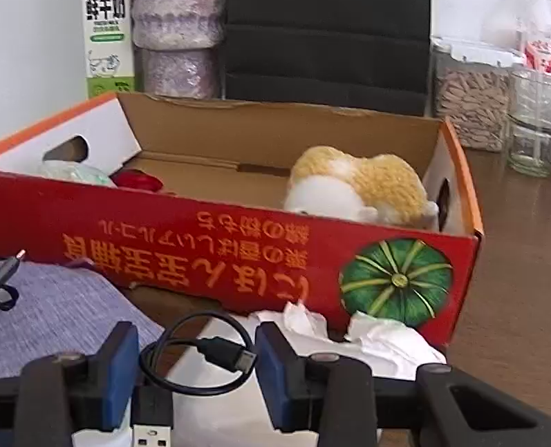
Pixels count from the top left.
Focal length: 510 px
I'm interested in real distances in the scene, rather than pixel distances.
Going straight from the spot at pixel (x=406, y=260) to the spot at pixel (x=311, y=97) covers 41.3 centimeters.
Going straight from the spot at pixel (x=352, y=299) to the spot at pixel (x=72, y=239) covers 17.1 centimeters.
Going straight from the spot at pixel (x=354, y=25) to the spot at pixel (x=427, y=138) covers 21.0 centimeters.
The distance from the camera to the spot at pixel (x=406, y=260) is 25.3 centimeters.
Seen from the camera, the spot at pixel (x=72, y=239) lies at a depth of 29.9 centimeters.
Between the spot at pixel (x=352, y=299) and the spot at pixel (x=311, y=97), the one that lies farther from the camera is the spot at pixel (x=311, y=97).
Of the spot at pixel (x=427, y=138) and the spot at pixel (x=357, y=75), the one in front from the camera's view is the spot at pixel (x=427, y=138).
